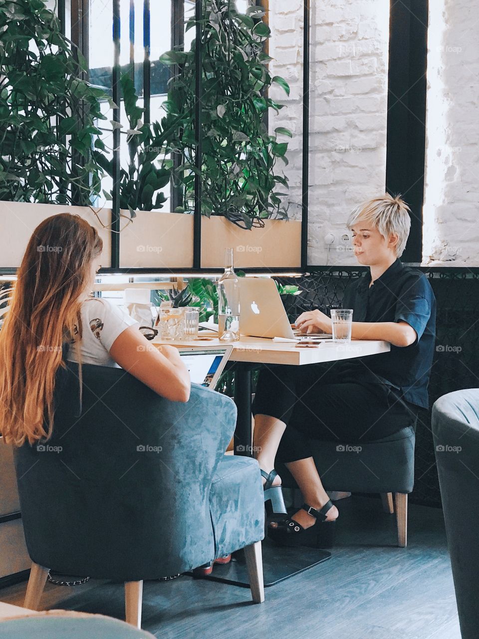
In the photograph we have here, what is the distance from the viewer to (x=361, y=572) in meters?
2.73

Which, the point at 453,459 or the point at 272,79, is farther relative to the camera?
the point at 272,79

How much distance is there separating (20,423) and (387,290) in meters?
1.67

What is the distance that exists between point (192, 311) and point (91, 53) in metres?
1.62

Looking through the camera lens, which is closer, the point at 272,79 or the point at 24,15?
the point at 24,15

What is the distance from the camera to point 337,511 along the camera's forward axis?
3.02 metres

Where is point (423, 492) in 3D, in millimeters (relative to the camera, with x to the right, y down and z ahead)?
(886, 831, 3615)

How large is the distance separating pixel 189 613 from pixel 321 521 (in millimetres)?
804

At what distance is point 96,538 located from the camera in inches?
78.5

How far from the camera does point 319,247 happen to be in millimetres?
4055

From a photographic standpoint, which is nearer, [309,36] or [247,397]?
[247,397]

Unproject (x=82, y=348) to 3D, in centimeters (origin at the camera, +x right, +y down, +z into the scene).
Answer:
(-42, 8, 200)

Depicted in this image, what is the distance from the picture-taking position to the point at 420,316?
9.63 ft

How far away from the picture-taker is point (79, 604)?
2.38 m

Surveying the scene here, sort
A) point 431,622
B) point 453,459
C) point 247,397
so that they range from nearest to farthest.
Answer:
point 453,459, point 431,622, point 247,397

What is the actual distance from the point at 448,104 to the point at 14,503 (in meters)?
2.62

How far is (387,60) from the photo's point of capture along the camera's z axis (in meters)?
3.75

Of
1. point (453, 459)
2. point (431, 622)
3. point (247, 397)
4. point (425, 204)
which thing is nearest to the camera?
point (453, 459)

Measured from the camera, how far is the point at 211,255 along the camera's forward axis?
3543mm

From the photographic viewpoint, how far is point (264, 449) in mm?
2859

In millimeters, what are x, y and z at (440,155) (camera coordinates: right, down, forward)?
(967, -789, 3621)

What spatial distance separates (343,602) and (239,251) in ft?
5.94

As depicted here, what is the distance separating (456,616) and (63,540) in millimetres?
1230
